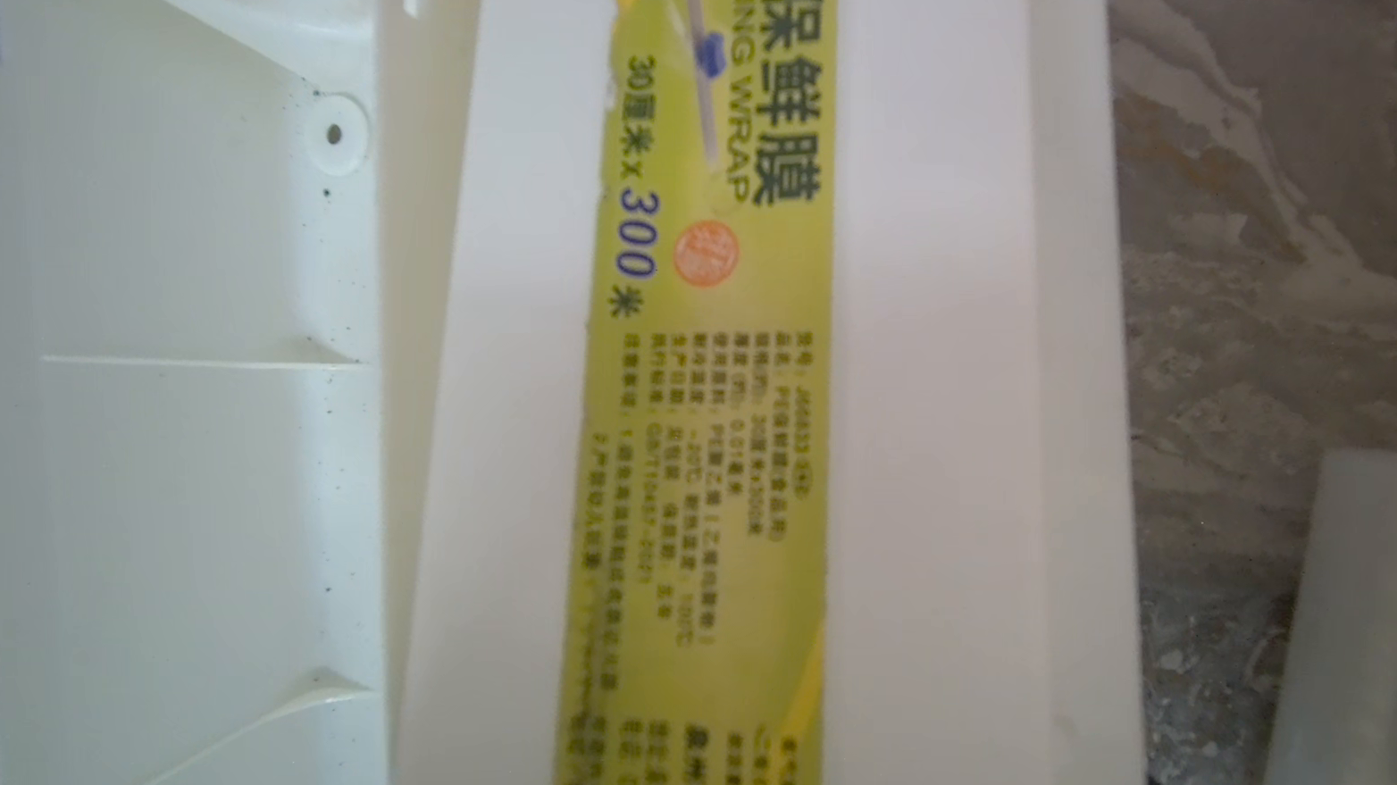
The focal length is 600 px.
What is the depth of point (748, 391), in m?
0.069
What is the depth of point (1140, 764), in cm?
6.3
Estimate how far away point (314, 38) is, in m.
0.149
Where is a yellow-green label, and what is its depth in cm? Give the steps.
Pixel: (688, 772)
Opposite edges: (584, 437), (826, 443)
Size in the image = sqrt((826 - 584)^2 + (443 - 437)^2) = 242 px
Actual size: about 2.8 cm
Depth = focal length * actual size / size in the image = 600 * 2.8 / 242 = 6.9 cm
